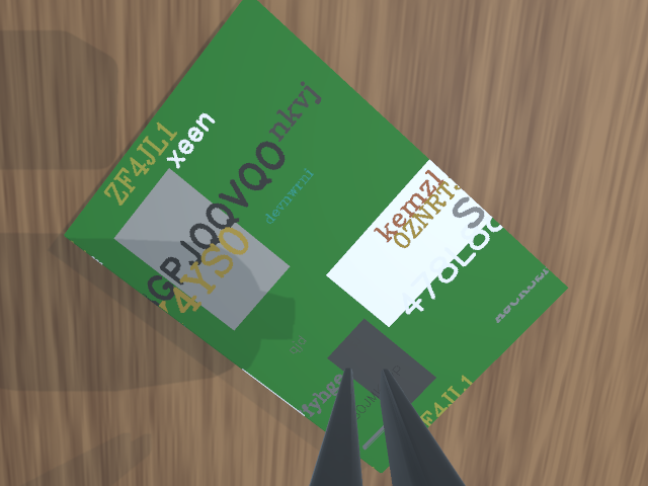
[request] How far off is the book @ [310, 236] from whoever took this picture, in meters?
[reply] about 0.201 m
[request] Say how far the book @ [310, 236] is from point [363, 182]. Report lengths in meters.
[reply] about 0.034 m
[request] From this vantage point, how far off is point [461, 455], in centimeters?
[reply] about 24.1 cm
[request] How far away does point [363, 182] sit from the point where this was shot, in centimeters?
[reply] about 19.6 cm
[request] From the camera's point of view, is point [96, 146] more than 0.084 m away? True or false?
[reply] true
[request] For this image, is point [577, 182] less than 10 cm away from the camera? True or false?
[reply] false
